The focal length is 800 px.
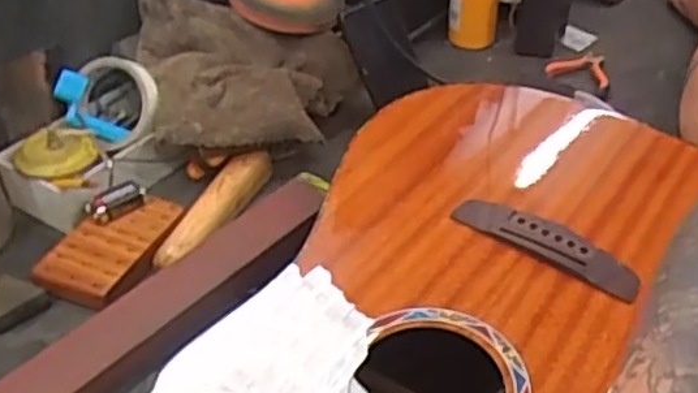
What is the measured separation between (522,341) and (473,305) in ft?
0.146

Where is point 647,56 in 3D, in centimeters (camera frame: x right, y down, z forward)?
(39.5, -18.6, 101.3)

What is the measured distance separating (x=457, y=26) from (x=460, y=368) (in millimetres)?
568

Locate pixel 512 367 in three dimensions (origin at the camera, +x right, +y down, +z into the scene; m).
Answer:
(0.106, 0.111, 0.507)

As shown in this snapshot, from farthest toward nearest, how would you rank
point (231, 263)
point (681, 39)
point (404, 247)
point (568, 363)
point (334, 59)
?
1. point (681, 39)
2. point (334, 59)
3. point (231, 263)
4. point (404, 247)
5. point (568, 363)

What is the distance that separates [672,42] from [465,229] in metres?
0.616

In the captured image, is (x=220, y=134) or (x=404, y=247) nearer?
(x=404, y=247)

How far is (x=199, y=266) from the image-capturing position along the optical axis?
2.354 feet

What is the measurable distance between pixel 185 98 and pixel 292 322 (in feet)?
1.045

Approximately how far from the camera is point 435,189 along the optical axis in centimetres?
64.1

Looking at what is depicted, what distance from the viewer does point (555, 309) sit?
544 mm

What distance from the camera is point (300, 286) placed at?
571 millimetres

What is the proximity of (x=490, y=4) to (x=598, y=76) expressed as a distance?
0.178 meters

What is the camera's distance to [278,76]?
830 mm

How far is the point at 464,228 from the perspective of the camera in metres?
0.604

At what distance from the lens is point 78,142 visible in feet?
2.516

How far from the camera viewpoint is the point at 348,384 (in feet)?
1.650

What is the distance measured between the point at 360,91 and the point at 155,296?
333 millimetres

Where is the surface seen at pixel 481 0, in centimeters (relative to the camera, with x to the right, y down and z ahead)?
(17.3, -25.6, 102.7)

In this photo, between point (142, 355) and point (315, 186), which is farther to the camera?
point (315, 186)

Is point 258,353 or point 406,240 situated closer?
point 258,353

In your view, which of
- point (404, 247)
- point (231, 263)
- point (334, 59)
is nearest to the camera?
point (404, 247)

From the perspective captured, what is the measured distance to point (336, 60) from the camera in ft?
2.850
